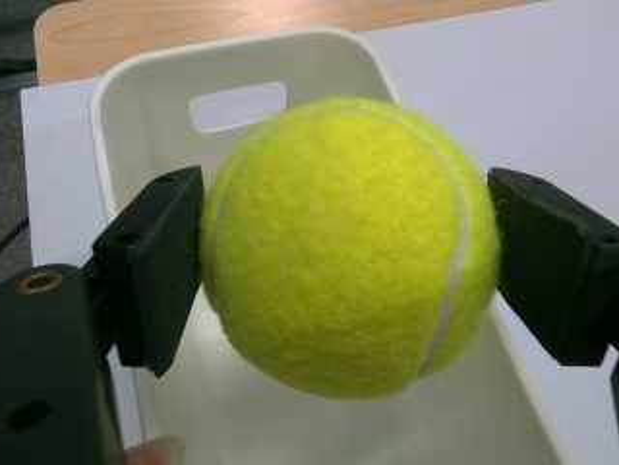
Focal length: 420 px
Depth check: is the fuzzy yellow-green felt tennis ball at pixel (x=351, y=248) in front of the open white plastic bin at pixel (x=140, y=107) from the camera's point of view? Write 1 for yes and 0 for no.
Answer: 1
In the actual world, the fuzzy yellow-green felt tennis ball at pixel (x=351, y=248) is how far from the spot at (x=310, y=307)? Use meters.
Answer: 0.011
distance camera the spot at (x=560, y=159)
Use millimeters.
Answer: 253
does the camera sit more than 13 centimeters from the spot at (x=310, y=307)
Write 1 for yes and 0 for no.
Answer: 0
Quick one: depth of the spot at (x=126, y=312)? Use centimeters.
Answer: 7.6
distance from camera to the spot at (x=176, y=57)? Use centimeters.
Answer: 15.0
